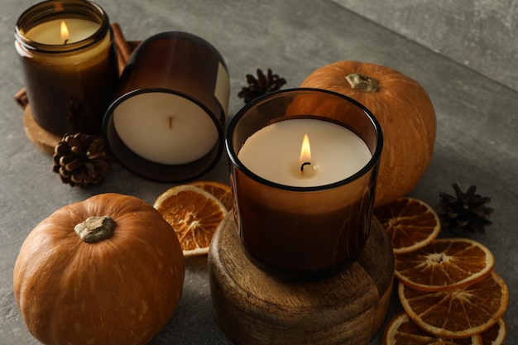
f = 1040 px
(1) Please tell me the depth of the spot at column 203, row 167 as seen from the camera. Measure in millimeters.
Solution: 682 millimeters.
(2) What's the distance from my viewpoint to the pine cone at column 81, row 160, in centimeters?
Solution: 68.2 centimeters.
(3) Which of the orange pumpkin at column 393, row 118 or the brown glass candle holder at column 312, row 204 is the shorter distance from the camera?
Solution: The brown glass candle holder.
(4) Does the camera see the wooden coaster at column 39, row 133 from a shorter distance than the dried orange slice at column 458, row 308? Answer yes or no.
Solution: No.
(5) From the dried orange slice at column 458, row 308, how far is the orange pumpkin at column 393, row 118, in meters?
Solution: 0.121 meters.
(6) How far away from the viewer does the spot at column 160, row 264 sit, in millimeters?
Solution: 574 millimeters.
